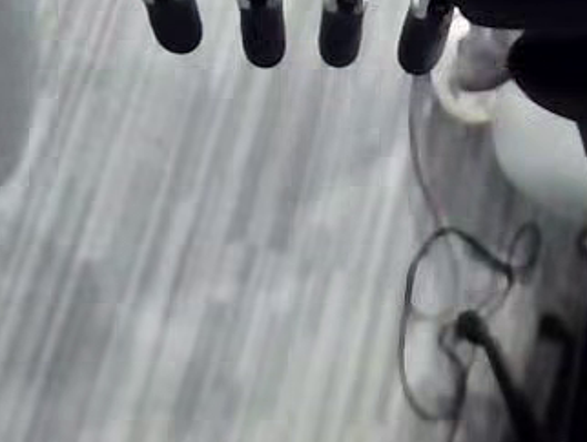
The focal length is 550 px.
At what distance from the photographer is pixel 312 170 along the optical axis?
874 mm

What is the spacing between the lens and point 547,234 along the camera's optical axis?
1.241m

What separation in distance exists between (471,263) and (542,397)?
1.263 feet

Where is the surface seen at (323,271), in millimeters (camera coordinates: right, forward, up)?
(49, 897, -79)

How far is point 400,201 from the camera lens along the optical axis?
3.300 ft

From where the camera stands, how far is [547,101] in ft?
0.263

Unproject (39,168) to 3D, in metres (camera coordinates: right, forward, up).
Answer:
(-0.286, 0.627, 0.060)

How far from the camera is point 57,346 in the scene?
2.159 feet

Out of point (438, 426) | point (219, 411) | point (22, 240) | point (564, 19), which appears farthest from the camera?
point (438, 426)

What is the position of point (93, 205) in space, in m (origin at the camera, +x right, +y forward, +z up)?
(-0.239, 0.669, 0.020)

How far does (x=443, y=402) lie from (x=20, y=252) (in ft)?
2.673

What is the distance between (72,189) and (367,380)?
1.925ft

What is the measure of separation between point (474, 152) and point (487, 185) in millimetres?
78

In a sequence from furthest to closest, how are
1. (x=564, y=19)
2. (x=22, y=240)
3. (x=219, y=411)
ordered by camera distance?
(x=219, y=411) > (x=22, y=240) > (x=564, y=19)

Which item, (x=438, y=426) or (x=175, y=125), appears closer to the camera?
(x=175, y=125)

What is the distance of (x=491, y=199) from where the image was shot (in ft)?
3.710

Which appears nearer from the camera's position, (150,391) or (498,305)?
(150,391)

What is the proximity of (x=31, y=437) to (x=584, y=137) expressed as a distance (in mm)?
704

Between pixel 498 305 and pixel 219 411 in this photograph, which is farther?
pixel 498 305

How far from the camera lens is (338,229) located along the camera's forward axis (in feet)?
2.995

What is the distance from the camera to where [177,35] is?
0.154m

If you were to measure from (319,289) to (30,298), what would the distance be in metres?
0.425

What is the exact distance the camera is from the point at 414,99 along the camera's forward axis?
3.289 feet
